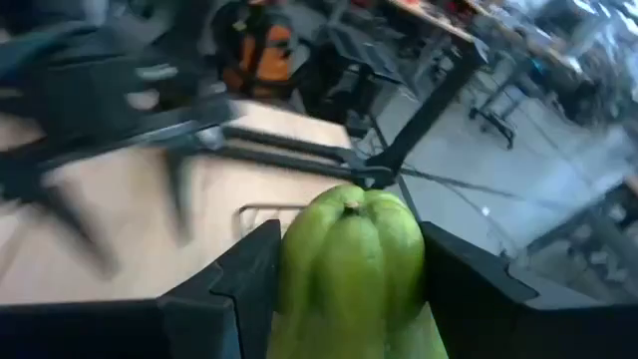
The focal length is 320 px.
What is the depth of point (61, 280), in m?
0.340
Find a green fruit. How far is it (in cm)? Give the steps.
Location: (353, 255)
Endpoints: (281, 268), (422, 285)
Size in the image = √((422 - 281)² + (285 - 268)²) = 142 px
True size ≈ 3.8 cm
Distance from the camera = focal length × true size / size in the image = 320 × 3.8 / 142 = 8.6 cm
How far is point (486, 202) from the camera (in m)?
2.747
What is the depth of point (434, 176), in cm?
264.6
